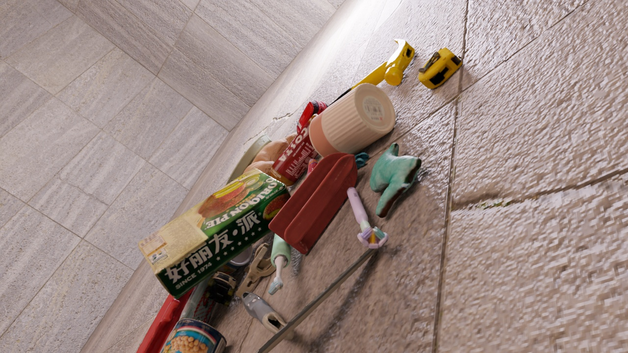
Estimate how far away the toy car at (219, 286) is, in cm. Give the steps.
Edge pixels: (226, 273), (216, 302)
Actual size across the view ≈ 4.8 cm
Apparent size = √((226 - 216)² + (302 - 273)²) = 31 px
Focal length ≈ 450 px
Distance from the camera = focal length × actual size / apparent size = 450 × 4.8 / 31 = 69.7 cm
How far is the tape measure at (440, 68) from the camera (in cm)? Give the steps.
Edge pixels: (453, 53), (423, 85)
Actual size across the view ≈ 5.8 cm
Apparent size = √((453 - 423)² + (85 - 53)²) = 44 px
Distance from the camera = focal length × actual size / apparent size = 450 × 5.8 / 44 = 59.3 cm
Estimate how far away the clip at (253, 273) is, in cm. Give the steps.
Edge pixels: (266, 242), (239, 297)
Actual size across the view ≈ 9.2 cm
Apparent size = √((266 - 239)² + (297 - 242)²) = 61 px
Distance from the camera = focal length × actual size / apparent size = 450 × 9.2 / 61 = 67.9 cm
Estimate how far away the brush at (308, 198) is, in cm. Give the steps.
Edge pixels: (354, 154), (286, 242)
Actual size across the view ≈ 14.8 cm
Apparent size = √((354 - 286)² + (242 - 154)²) = 111 px
Distance from the camera = focal length × actual size / apparent size = 450 × 14.8 / 111 = 60.0 cm
